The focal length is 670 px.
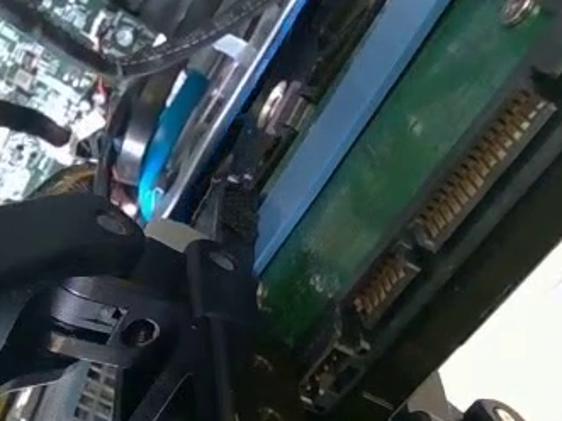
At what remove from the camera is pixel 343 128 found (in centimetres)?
12.5

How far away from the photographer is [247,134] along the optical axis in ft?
0.555

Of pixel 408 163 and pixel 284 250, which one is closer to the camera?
pixel 408 163

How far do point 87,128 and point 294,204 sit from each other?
0.124 m

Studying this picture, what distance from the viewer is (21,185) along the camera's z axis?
0.315 metres

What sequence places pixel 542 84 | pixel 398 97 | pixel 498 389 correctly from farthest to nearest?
1. pixel 498 389
2. pixel 398 97
3. pixel 542 84

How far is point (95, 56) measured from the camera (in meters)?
0.156

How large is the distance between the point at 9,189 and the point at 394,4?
24.1 cm

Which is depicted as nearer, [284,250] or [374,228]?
[374,228]

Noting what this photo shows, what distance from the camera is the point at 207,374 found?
83 mm

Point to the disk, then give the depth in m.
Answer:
(425, 158), 0.103 m

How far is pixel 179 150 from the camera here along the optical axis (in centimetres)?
20.9

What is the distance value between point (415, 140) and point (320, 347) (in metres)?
0.036

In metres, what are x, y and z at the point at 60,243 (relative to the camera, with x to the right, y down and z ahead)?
(-0.032, 0.005, 0.095)

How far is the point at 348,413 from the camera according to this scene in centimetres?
10.8

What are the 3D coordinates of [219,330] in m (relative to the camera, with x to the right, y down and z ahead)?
(-0.008, 0.017, 0.091)

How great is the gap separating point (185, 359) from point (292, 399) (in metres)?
0.016

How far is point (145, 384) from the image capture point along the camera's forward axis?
0.106m
